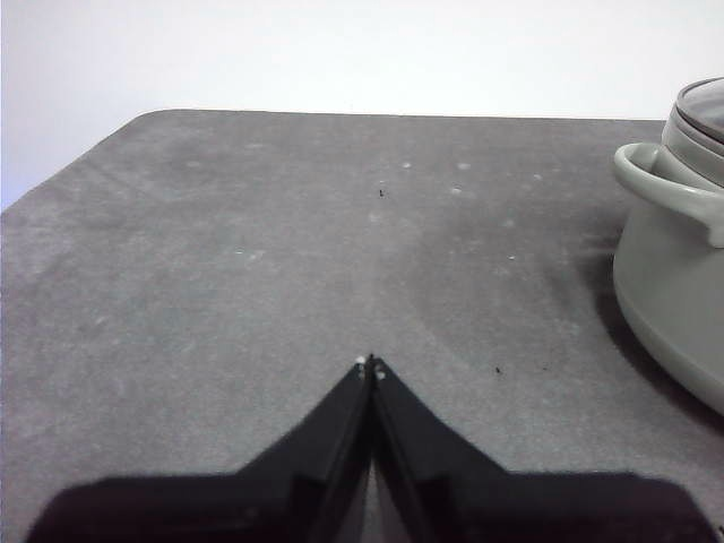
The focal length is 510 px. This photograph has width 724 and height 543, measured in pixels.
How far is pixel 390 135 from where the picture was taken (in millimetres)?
665

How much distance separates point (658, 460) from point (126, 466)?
0.26m

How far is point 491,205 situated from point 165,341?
314mm

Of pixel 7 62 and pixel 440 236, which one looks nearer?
pixel 440 236

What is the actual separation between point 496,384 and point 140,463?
18.8 cm

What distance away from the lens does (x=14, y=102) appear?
2.471ft

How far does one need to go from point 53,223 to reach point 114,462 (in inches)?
11.45

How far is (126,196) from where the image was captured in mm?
500

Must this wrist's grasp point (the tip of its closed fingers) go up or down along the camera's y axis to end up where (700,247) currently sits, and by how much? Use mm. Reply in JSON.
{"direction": "up", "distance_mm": 39}

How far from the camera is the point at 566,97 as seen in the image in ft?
2.39

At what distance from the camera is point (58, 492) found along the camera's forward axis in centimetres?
23.2

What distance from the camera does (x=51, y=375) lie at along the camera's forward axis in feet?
0.97

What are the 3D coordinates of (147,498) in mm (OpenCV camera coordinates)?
(-23, 24, 54)

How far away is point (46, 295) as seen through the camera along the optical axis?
361 millimetres

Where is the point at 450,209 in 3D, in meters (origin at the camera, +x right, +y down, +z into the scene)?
(0.075, -0.058, 0.480)

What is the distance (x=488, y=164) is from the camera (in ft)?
1.90

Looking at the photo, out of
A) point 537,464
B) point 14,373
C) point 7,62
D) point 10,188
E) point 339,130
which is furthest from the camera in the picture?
point 10,188

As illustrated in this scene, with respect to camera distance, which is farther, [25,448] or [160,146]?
[160,146]

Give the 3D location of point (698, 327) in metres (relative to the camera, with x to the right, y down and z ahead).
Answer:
(0.158, 0.027, 0.249)

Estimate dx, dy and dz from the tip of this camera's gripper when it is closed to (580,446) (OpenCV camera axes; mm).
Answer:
(105, 60, 124)

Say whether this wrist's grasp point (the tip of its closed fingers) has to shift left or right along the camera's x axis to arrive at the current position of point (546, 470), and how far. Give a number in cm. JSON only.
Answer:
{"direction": "right", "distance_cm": 8.4}

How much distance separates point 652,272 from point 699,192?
6.8 centimetres

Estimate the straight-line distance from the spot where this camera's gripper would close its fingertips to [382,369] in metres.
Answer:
0.009

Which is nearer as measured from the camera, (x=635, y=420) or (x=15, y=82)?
(x=635, y=420)

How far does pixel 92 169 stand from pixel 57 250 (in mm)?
181

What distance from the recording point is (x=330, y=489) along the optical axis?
7.8 cm

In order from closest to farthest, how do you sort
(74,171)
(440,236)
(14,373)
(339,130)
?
(14,373) → (440,236) → (74,171) → (339,130)
